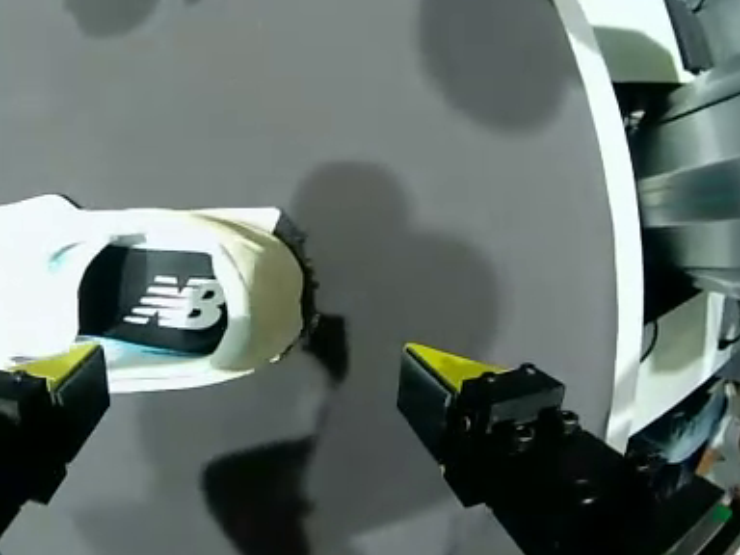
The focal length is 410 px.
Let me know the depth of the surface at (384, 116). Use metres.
~0.254 metres.

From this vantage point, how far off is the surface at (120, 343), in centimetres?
~18.9 centimetres.

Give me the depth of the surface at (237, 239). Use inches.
~6.1 inches.

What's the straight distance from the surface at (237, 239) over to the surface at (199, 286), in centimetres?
~7.0 centimetres.

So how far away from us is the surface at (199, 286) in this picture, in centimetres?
~20.9 centimetres.

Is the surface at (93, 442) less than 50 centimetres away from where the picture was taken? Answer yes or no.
Yes.

